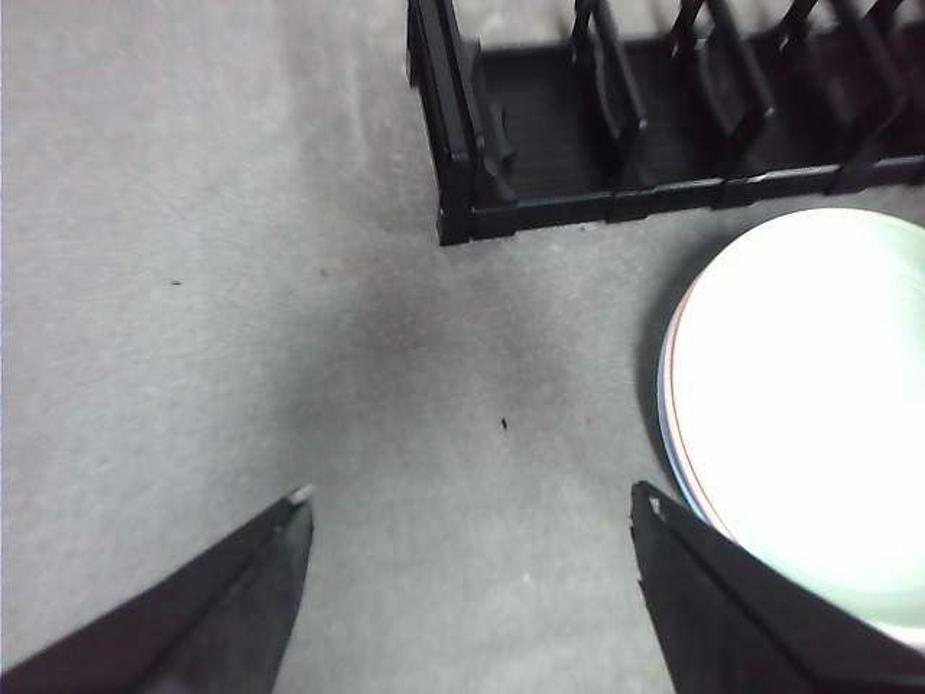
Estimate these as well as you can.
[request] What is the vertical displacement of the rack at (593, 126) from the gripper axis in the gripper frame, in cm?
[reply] That's 5.8 centimeters up, gripper frame.
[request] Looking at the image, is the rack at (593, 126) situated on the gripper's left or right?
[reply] My answer: right.
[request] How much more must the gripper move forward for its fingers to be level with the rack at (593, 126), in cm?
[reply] The rack at (593, 126) is 29.7 centimeters ahead.
